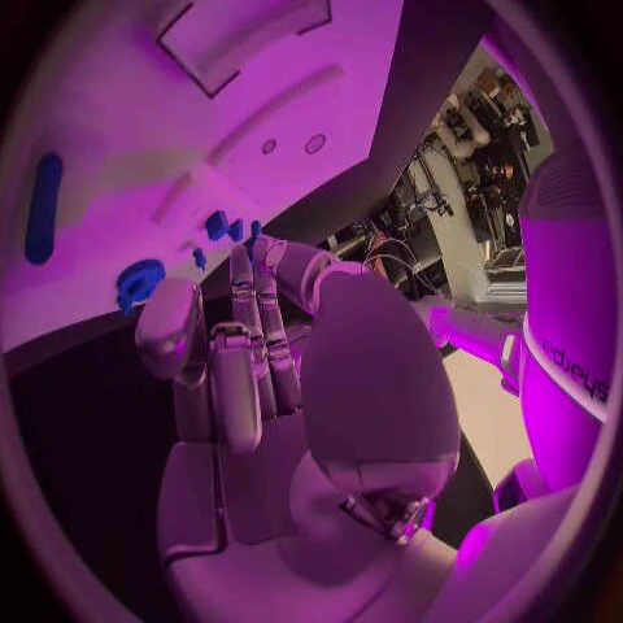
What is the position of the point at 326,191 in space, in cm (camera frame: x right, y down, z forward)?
(3.4, -16.1, 26.5)

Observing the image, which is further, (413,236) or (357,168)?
(413,236)

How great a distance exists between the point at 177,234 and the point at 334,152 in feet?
0.62

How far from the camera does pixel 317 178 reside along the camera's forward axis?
21.1cm

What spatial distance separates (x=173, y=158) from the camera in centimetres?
7.8

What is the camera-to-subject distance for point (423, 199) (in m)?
1.07

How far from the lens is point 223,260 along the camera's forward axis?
0.915 ft

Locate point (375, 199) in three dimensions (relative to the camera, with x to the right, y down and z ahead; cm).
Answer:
(21.1, -27.1, 46.2)

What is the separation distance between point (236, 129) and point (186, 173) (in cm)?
4.5

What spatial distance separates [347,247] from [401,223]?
1.01 metres

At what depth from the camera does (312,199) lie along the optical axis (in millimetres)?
269

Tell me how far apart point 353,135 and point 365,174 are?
0.441ft

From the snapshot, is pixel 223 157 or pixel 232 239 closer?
pixel 223 157

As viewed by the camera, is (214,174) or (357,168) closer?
(214,174)

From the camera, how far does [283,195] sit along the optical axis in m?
0.21

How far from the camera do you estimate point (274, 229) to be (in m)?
0.30

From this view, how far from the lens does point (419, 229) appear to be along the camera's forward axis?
118.7 centimetres

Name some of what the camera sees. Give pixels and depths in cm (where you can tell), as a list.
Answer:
- blue blocks [217,225]: 15.3 cm
- wheel [139,278]
